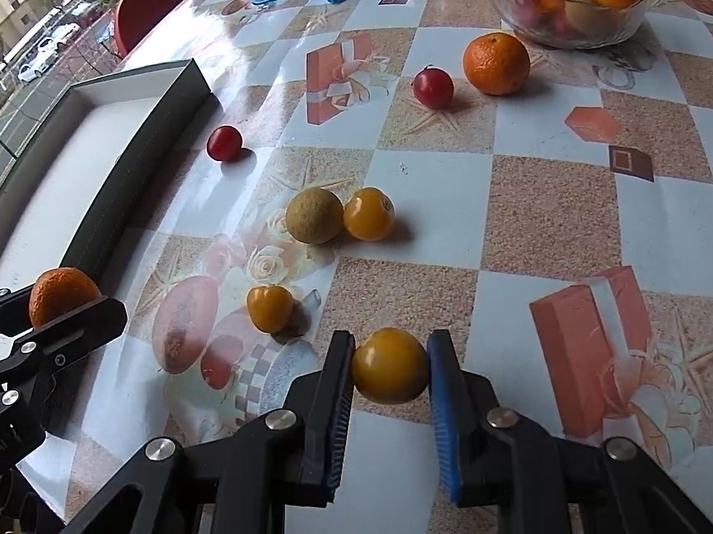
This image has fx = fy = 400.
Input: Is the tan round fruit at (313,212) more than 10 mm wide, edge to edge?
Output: Yes
